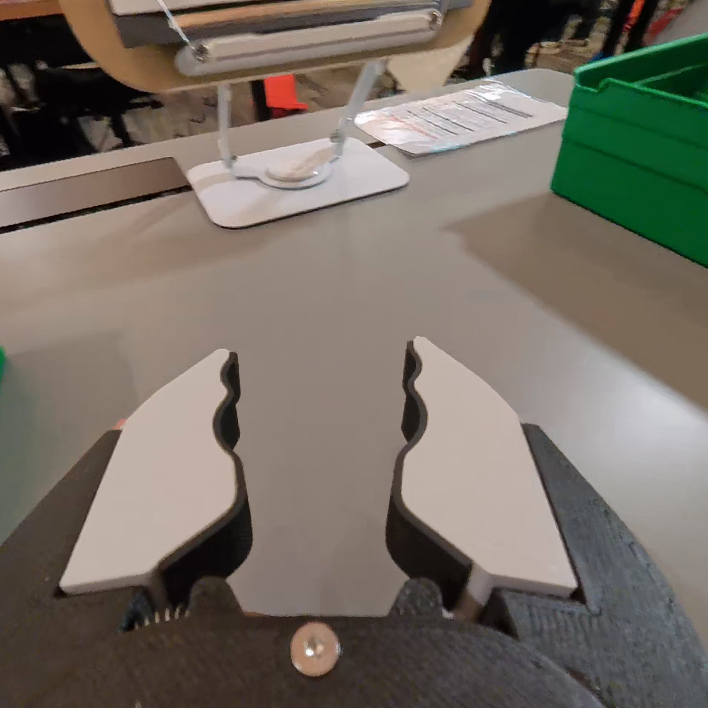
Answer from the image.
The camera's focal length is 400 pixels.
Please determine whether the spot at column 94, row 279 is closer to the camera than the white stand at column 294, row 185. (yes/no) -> yes
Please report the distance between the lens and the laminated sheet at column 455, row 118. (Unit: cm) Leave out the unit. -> 61.2
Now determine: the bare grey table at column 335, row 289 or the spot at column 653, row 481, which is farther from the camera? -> bare grey table at column 335, row 289
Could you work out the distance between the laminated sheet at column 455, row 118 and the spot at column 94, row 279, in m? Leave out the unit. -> 0.533
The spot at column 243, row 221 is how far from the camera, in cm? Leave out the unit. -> 39.9
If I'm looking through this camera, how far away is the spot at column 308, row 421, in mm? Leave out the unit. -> 241
